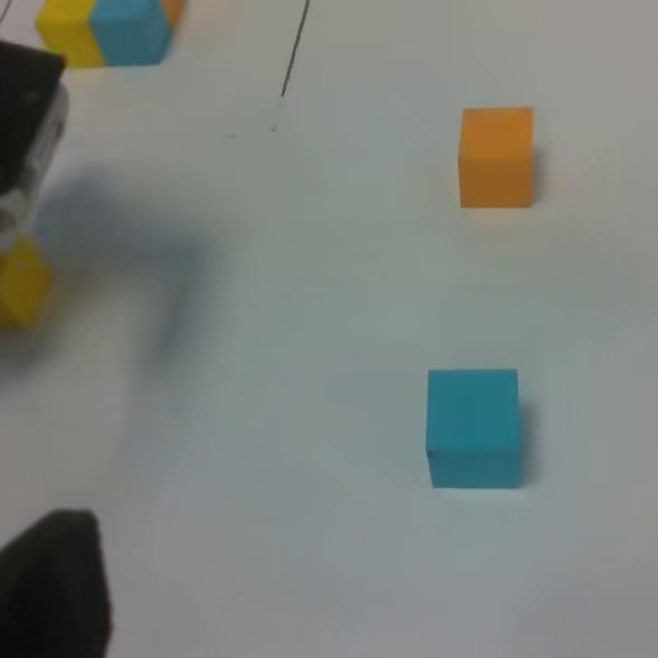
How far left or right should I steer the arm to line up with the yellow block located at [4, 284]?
18.5 cm left, more or less.
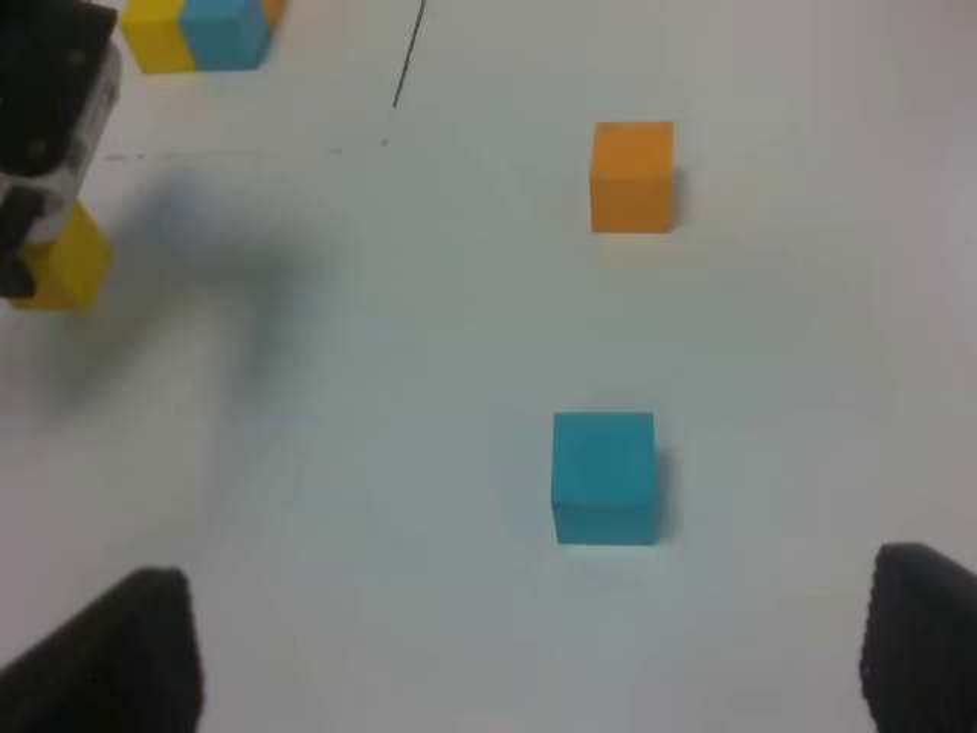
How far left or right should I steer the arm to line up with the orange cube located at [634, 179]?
7.8 cm right, more or less.
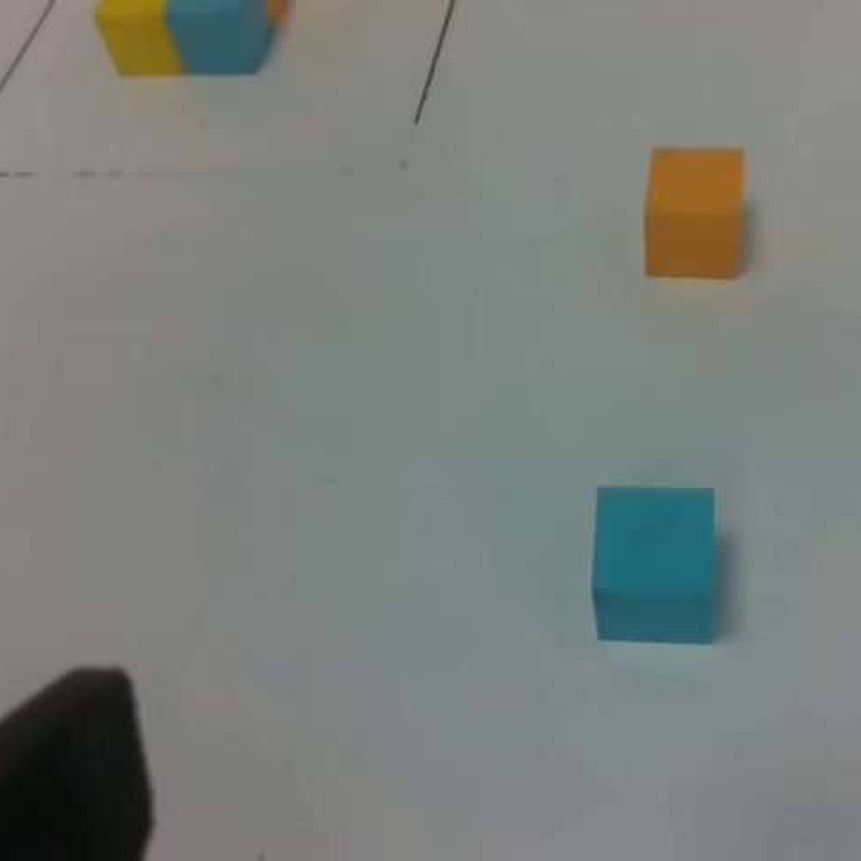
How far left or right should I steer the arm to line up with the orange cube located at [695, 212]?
7.8 cm right, more or less.
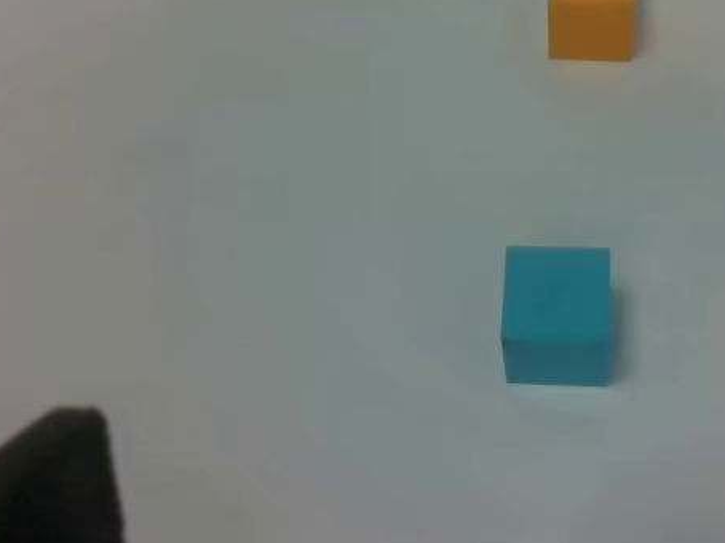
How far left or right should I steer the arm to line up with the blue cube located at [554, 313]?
4.4 cm right, more or less.
